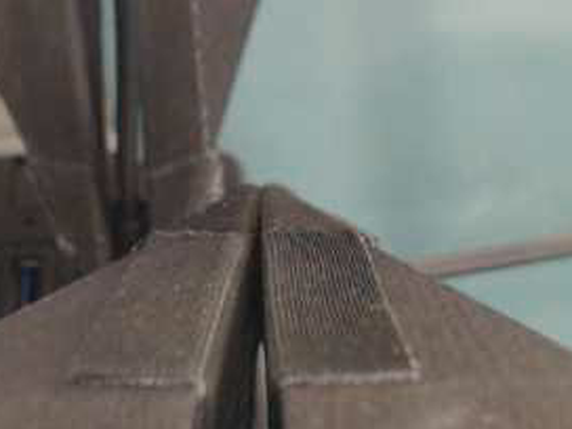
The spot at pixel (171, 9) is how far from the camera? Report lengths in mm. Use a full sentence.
The spot at pixel (171, 9) is at a depth of 195 millimetres.
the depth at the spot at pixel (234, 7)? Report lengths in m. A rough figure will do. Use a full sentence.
The camera is separated from the spot at pixel (234, 7) by 0.20 metres.
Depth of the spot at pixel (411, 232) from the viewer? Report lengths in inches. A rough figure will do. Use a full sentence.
The spot at pixel (411, 232) appears at a camera distance of 13 inches.
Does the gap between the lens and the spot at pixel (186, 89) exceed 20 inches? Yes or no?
no
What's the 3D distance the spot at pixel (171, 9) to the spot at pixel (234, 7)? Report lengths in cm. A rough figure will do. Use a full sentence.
Between the spot at pixel (171, 9) and the spot at pixel (234, 7), the distance is 1 centimetre.
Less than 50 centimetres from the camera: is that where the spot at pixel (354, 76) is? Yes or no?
yes
